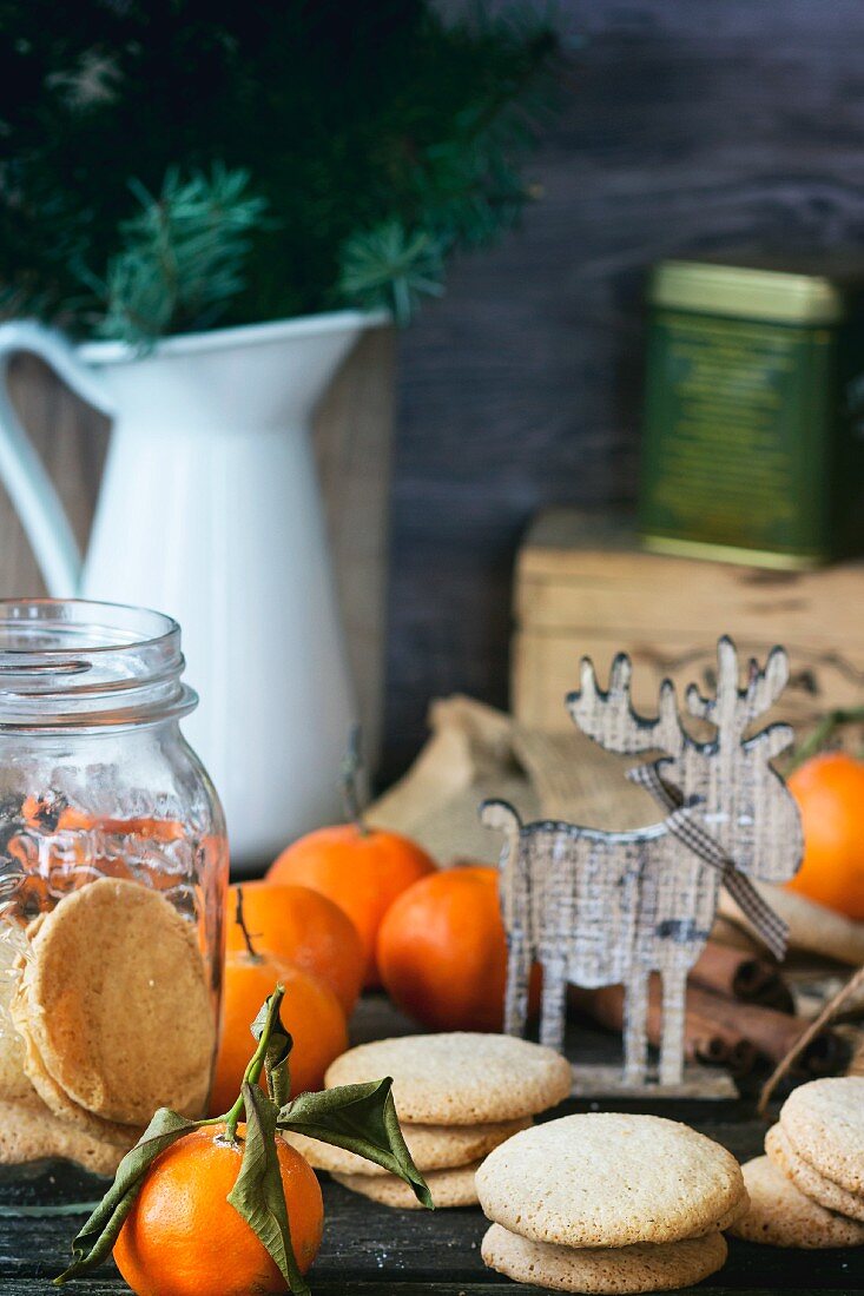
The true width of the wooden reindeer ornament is 9 centimeters.
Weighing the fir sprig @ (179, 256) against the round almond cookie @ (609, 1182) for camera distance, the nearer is the round almond cookie.
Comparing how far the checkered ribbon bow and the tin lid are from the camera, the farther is the tin lid.
